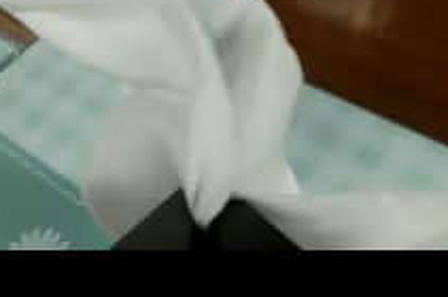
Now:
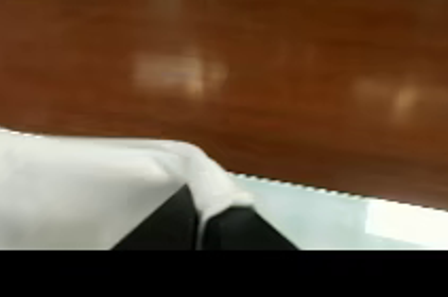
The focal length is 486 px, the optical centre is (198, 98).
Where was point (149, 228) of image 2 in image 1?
on the gripper
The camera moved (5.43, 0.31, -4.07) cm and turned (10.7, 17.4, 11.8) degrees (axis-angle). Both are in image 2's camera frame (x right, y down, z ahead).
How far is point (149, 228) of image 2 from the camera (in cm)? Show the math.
In image 1: it moves with the camera, so can't triangulate
Depth by eye ≈ 14.6 cm
